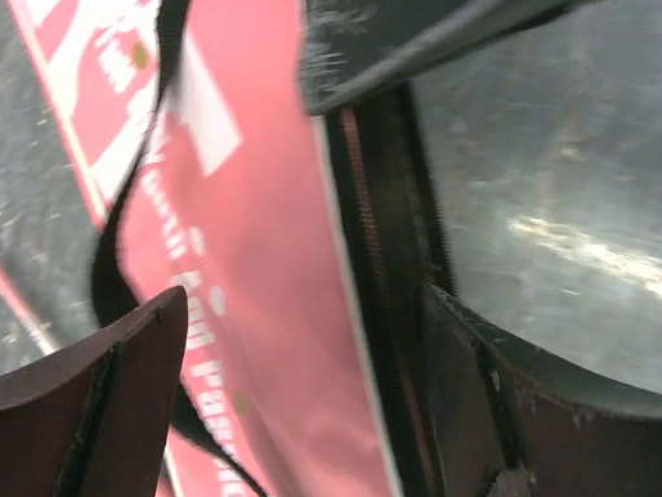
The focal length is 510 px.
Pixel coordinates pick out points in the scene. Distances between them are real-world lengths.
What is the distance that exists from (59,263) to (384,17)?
0.237 meters

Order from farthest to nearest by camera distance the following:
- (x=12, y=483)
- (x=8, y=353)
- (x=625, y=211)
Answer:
(x=8, y=353) → (x=625, y=211) → (x=12, y=483)

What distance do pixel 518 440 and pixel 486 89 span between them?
0.171 m

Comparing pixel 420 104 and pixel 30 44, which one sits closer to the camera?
pixel 420 104

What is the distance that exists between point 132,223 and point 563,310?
19.3 centimetres

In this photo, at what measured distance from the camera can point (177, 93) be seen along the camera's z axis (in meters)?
0.205

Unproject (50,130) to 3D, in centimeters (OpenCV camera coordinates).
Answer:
(-15.9, -6.7, 27.7)

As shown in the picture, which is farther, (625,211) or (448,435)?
(625,211)

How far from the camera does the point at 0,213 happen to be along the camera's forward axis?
0.284m

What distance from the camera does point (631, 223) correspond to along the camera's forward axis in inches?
7.95

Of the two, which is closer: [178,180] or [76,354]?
[76,354]

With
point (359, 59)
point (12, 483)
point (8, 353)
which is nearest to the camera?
point (12, 483)

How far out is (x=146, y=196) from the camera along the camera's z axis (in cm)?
22.6

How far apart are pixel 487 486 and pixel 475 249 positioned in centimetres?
13.1

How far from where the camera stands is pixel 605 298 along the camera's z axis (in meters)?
0.204

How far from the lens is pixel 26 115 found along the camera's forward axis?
0.282 meters

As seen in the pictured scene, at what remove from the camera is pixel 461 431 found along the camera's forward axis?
0.366 feet

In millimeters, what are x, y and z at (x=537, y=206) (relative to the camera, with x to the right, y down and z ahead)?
(85, -17, 211)

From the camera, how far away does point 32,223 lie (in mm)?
278

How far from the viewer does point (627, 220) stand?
0.202 meters

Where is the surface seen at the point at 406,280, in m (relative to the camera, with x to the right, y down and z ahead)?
(0.033, 0.014, 0.222)

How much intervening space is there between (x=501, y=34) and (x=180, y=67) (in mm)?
139

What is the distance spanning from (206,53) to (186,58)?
12mm
